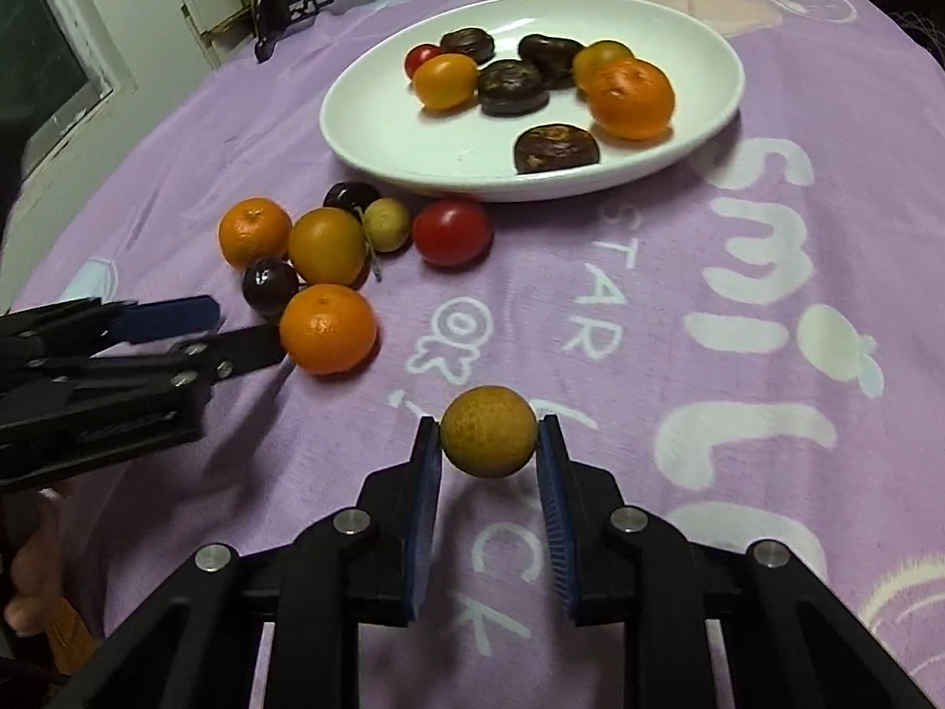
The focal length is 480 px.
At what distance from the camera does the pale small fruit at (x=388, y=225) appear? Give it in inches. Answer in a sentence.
Relative to the camera, the pale small fruit at (x=388, y=225) sits at a depth of 8.2 inches.
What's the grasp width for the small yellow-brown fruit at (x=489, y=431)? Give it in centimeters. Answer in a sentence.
Side to side, the width of the small yellow-brown fruit at (x=489, y=431) is about 2.4 centimeters.
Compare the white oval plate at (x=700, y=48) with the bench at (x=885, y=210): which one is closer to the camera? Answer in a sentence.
Of the white oval plate at (x=700, y=48) and the bench at (x=885, y=210), the lower depth value goes to the bench.
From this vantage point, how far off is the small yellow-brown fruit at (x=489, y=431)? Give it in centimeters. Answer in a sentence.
The small yellow-brown fruit at (x=489, y=431) lies at roughly 10.9 centimeters from the camera.
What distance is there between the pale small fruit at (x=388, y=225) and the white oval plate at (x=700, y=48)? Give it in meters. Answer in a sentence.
Measured in 3D, the distance from the pale small fruit at (x=388, y=225) to the white oval plate at (x=700, y=48) is 0.226 meters.
